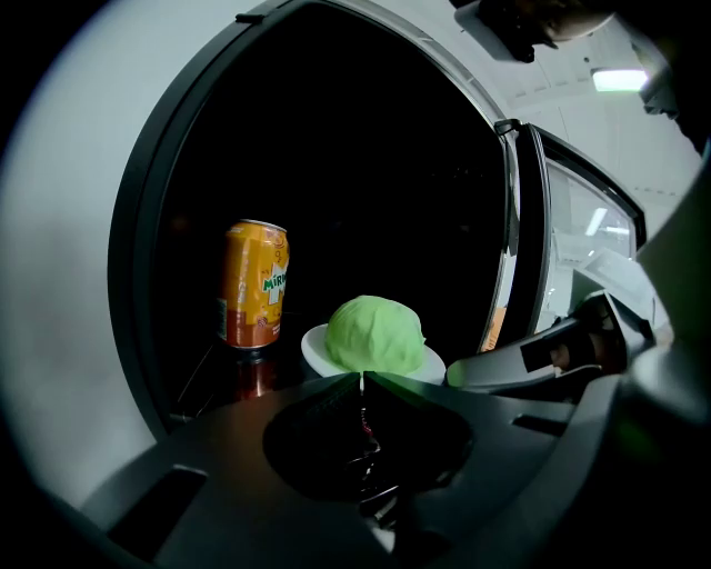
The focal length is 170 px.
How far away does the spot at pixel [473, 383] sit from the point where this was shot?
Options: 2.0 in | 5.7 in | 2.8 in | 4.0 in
4.0 in
